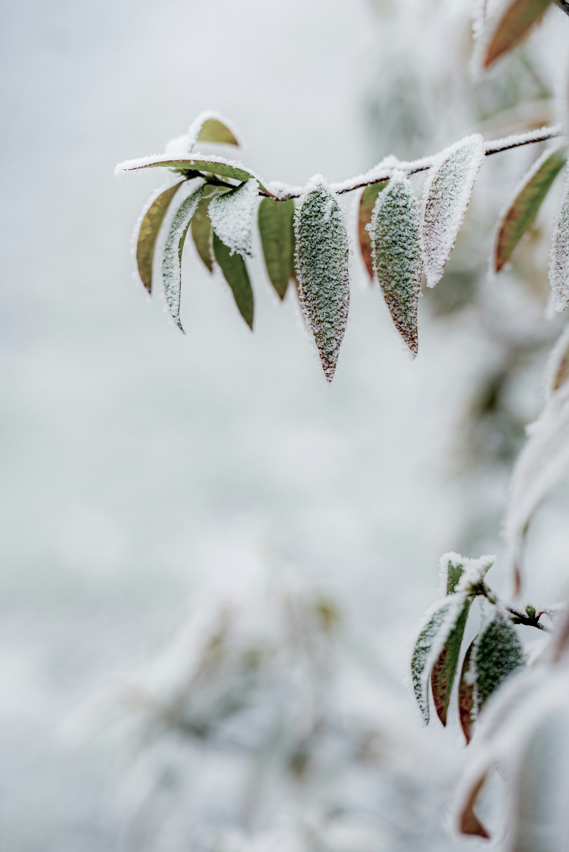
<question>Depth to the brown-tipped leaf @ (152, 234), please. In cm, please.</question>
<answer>Depth: 24 cm.</answer>
